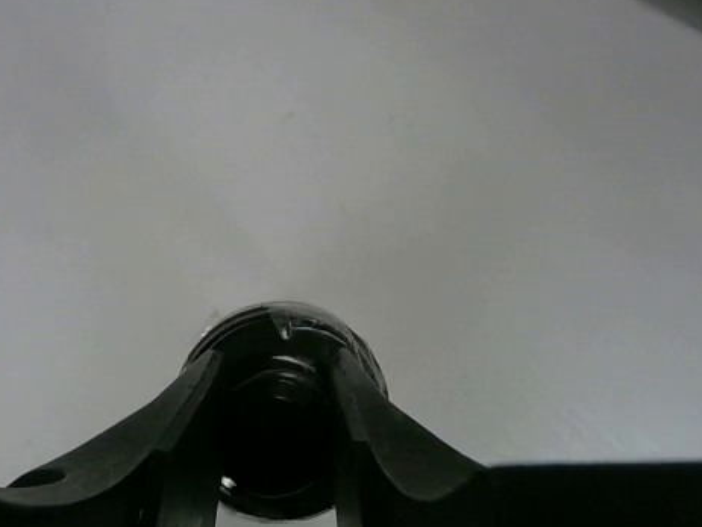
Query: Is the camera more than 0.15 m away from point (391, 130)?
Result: yes
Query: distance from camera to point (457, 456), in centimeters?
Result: 8.3 cm
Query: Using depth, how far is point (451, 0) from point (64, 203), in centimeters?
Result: 23.6 cm
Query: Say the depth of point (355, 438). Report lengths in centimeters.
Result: 8.9 cm
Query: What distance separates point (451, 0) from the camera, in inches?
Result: 12.9 in
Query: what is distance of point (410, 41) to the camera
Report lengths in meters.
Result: 0.322 m
